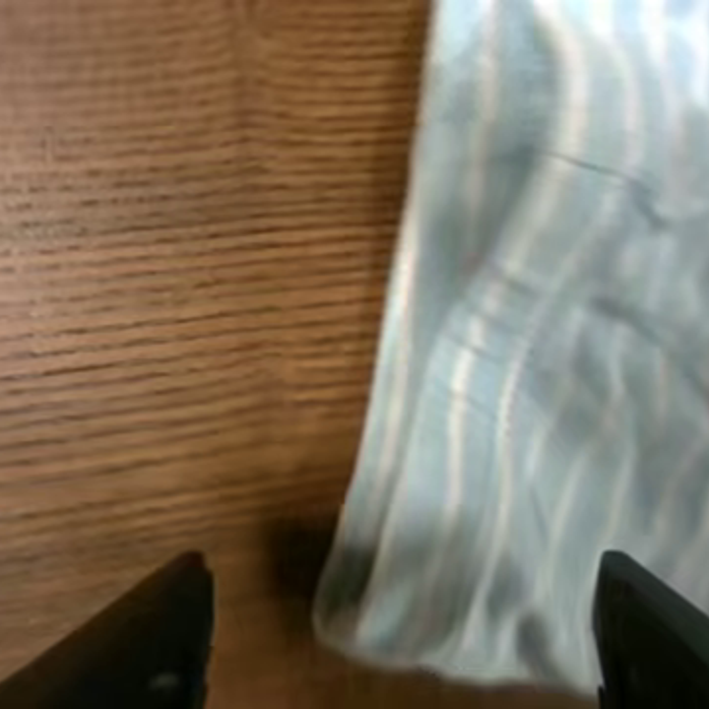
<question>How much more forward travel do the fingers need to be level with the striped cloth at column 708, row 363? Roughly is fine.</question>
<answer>0.04 m</answer>
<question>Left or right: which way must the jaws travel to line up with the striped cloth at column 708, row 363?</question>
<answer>Right</answer>
